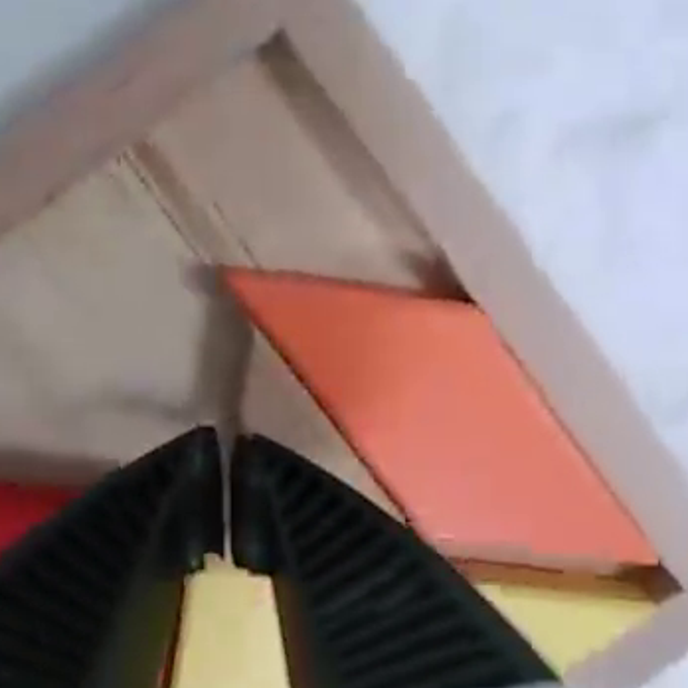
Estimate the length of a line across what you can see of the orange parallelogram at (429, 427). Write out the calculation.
Real size ≈ 2.5 cm
Edge pixels: (372, 472), (517, 360)
Size in pixels = √((517 − 372)² + (472 − 360)²) = 183 px
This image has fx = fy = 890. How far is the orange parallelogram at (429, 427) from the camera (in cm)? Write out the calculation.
Depth = focal length × real size / size in pixels = 890 × 2.5 / 183 = 12.2 cm
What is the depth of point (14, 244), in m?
0.117
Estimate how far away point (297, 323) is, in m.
0.119
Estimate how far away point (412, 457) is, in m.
0.122
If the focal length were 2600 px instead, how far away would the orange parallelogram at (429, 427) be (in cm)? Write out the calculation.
Depth = focal length × real size / size in pixels = 2600 × 2.5 / 183 = 35.5 cm
